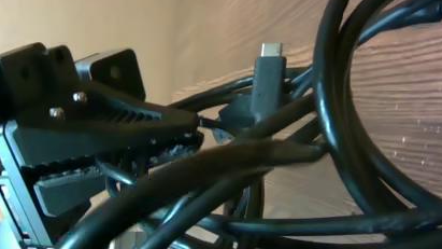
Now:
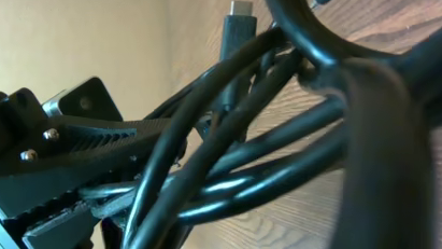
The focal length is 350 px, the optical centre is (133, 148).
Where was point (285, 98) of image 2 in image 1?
hidden
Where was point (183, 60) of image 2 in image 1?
[191, 27]
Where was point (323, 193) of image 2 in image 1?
[320, 177]
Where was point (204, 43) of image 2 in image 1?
[217, 11]
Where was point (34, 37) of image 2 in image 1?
out of view
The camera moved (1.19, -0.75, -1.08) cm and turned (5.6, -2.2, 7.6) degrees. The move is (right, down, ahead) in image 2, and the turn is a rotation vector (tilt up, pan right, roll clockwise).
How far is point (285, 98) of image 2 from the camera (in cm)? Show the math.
Same point in image 1: hidden, so can't triangulate
Depth by eye ≈ 35.9 cm
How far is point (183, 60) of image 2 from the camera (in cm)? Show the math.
Same point in image 1: (191, 27)
Lens distortion: small
With the camera's turn undone = (191, 27) rotated by (-5.6, 2.2, -7.6) degrees = (189, 56)
Shift in x = 189 − 183 = 6 px, too small to triangulate
Depth by eye ≈ 81.3 cm
